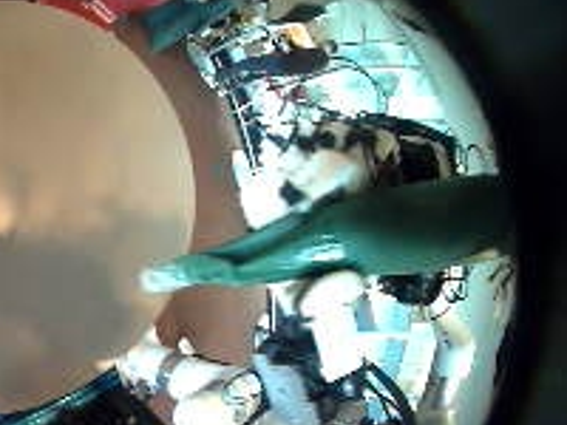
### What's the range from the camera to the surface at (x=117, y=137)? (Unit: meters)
0.34 meters.

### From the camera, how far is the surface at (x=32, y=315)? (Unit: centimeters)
12 centimeters.

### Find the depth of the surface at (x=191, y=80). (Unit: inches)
94 inches.

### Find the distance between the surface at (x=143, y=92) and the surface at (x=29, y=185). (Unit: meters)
0.39 meters.

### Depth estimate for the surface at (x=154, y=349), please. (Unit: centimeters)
34 centimeters.

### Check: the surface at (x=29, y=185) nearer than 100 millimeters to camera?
No.

